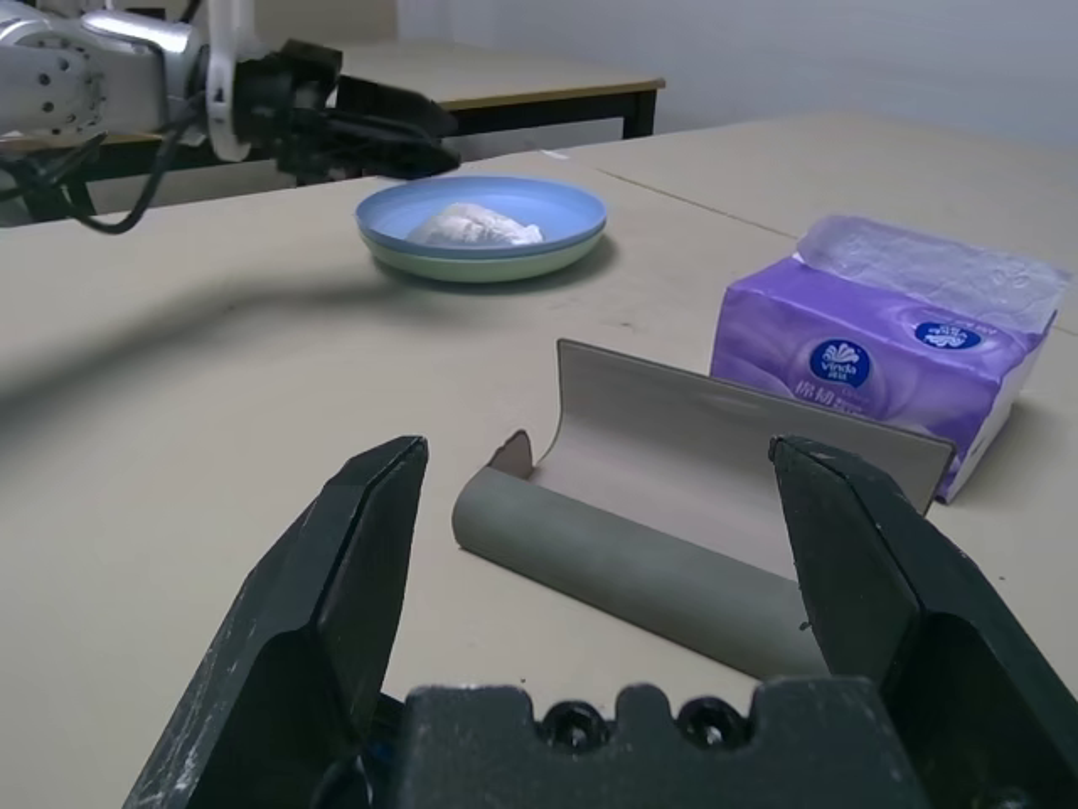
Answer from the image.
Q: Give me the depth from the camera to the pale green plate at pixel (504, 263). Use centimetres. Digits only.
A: 43.8
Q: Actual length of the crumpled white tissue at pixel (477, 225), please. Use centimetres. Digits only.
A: 7.9
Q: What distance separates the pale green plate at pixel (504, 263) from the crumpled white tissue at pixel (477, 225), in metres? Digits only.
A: 0.035
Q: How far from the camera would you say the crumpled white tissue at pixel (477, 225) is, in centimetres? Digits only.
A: 44.7
